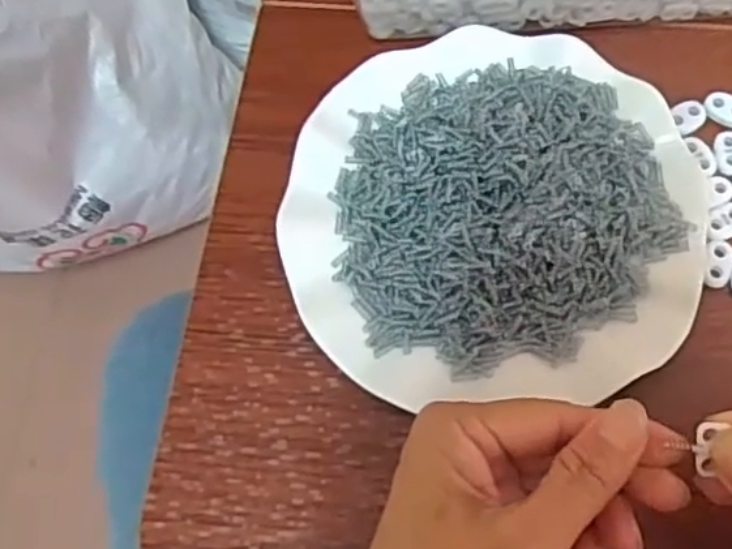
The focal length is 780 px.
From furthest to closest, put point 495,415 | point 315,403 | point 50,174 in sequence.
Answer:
1. point 50,174
2. point 315,403
3. point 495,415

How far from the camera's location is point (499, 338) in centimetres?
33.3

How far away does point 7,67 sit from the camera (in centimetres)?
71.1

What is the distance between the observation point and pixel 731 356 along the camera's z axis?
0.33 metres

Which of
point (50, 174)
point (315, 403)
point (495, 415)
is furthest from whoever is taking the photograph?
point (50, 174)

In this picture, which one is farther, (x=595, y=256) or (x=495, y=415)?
(x=595, y=256)

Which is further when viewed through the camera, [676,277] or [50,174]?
[50,174]

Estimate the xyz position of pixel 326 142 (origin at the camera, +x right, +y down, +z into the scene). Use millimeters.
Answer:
(-16, -62, 370)

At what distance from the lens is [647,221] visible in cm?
33.2

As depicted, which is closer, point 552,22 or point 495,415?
point 495,415

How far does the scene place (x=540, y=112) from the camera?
349mm

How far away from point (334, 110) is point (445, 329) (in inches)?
4.65

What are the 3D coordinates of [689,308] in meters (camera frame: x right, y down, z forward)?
(0.137, 0.015, 0.315)

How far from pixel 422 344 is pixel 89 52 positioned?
0.57 m

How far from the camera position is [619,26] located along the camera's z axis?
385mm

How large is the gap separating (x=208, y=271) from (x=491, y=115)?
15.1 centimetres

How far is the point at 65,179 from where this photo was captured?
0.78 m

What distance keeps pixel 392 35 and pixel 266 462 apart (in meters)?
0.22

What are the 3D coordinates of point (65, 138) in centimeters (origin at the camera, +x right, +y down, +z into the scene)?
(-27.0, -12.8, 77.0)

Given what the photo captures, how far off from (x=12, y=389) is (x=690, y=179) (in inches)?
41.24

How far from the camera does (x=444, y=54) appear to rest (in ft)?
1.24

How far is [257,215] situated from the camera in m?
0.39

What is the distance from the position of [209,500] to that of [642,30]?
306 mm
